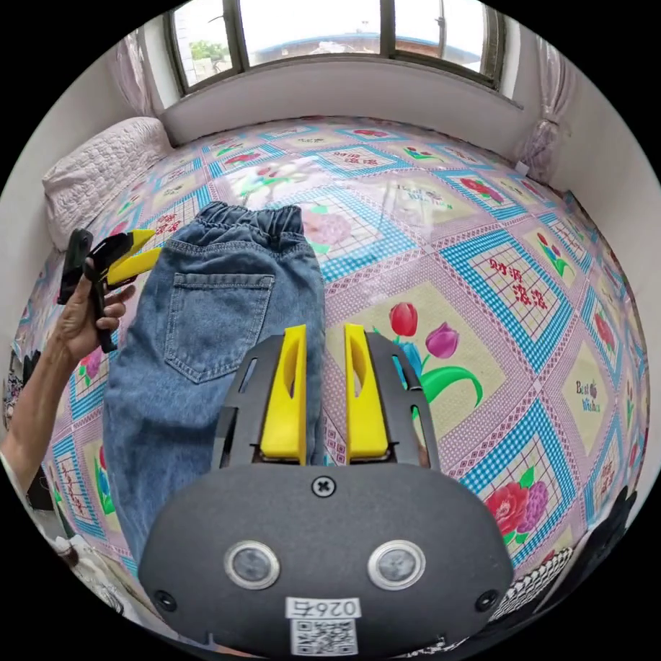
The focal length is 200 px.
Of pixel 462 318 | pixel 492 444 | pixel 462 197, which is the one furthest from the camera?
pixel 462 197

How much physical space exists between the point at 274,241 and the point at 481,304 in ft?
0.935

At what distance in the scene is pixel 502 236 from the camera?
0.298 metres

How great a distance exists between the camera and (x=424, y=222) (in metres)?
0.302

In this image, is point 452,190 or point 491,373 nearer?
point 491,373

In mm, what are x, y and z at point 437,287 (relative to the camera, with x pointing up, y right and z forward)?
(56, 141, 244)

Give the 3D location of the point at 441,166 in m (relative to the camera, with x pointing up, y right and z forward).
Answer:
(0.484, 0.326, 0.430)

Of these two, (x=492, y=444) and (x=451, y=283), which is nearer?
(x=492, y=444)

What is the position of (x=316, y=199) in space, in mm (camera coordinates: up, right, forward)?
(244, -25, 334)

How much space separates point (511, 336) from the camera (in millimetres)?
211

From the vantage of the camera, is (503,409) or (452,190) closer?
(503,409)

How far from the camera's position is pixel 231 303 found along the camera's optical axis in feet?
0.684

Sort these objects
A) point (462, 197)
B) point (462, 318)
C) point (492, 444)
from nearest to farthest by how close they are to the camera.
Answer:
point (492, 444)
point (462, 318)
point (462, 197)

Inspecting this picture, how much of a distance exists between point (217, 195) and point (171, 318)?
14.11 inches

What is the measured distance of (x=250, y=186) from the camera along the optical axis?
1.239 ft

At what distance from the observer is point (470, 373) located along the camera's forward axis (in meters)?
0.196

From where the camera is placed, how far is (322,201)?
33.0 centimetres

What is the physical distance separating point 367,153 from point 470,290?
1.652 ft

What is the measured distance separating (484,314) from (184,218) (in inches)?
23.42

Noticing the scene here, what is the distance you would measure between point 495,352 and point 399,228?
0.230 m

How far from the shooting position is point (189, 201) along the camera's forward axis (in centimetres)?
38.2

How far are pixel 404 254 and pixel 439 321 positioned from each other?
11.0 centimetres

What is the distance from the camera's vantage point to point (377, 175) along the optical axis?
37.8 cm
